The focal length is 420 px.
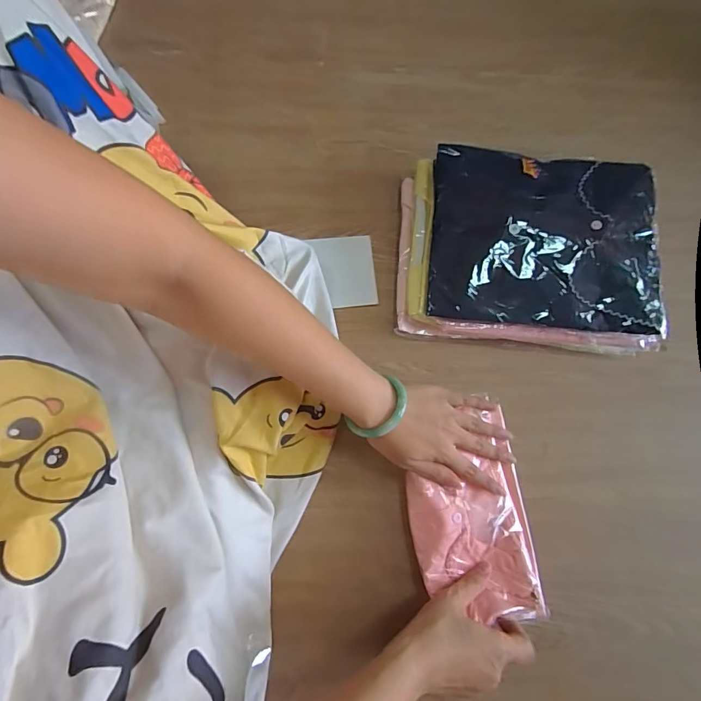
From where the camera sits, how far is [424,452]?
415 mm

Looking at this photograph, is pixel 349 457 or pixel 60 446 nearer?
pixel 60 446

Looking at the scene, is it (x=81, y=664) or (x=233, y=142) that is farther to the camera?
(x=233, y=142)

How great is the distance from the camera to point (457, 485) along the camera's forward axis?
43.3 cm

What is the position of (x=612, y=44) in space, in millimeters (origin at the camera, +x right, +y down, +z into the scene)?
(415, -484, 660)

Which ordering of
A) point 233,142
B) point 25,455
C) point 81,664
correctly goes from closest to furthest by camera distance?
point 81,664 → point 25,455 → point 233,142

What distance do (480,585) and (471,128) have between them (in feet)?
1.963

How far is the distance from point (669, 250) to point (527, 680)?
1.826 ft

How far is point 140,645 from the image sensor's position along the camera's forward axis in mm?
313

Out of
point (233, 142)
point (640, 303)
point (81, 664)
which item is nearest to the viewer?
point (81, 664)

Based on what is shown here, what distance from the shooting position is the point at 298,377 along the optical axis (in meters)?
0.340

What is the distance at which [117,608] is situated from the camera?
0.307 metres

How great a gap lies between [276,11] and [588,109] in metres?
0.502

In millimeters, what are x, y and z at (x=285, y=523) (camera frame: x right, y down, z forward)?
(-70, 187, 450)

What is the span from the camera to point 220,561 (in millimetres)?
377

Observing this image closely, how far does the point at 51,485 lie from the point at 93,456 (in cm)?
3.5

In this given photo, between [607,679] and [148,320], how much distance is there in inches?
23.35

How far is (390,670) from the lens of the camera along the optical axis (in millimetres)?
334

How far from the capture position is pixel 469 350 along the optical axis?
1.693 ft

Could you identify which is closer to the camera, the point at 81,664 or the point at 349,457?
the point at 81,664

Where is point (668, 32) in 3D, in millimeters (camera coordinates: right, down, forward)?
(507, -507, 665)

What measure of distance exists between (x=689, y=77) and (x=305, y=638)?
3.069ft

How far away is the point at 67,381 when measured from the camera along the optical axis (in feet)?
1.216
